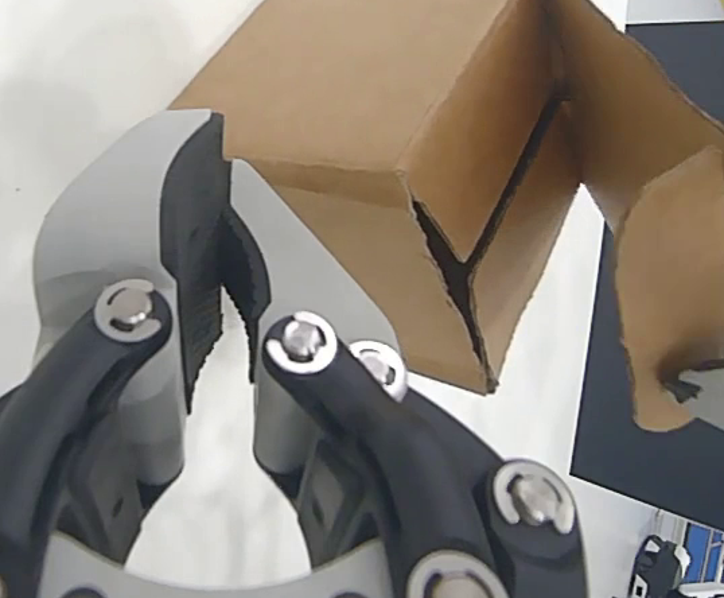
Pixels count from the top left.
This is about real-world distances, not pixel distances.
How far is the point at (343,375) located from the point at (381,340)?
Roughly 1.3 cm.
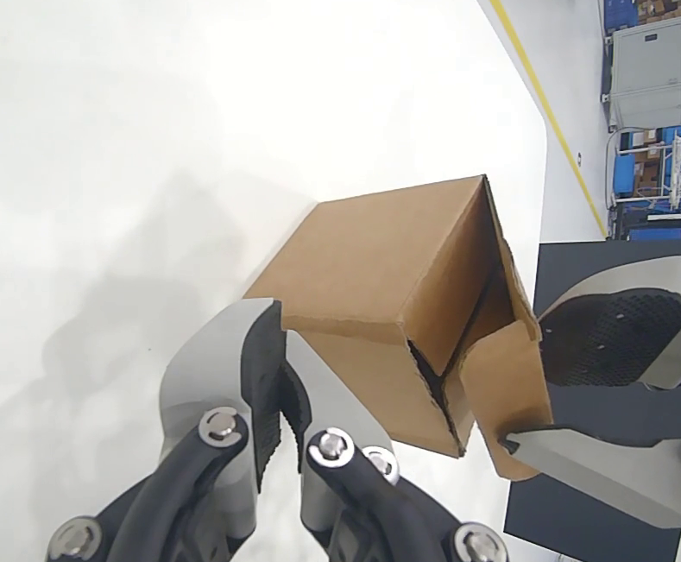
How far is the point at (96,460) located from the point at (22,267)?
Roughly 6.6 cm.
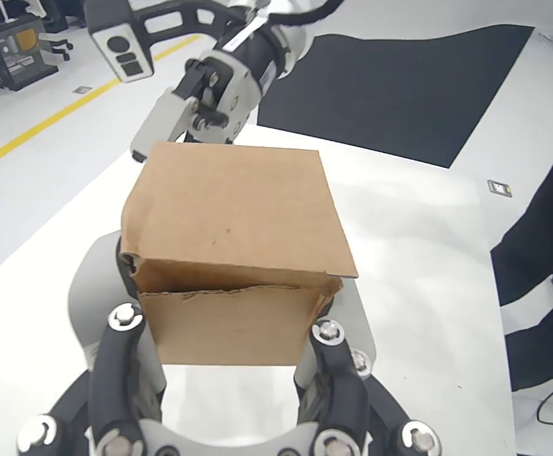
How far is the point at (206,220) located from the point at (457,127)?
Roughly 116.2 cm.
